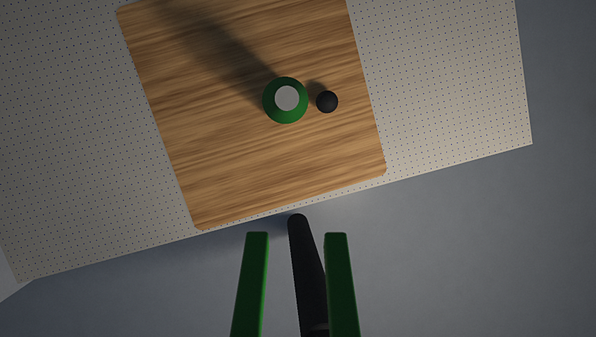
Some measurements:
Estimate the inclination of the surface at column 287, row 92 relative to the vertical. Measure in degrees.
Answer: 90°
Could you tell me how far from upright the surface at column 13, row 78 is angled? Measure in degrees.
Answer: 90°
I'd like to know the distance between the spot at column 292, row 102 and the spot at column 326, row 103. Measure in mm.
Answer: 166 millimetres
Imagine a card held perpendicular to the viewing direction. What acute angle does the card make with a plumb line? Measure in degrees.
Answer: 80°
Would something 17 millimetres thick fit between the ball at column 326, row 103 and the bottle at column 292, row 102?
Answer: Yes
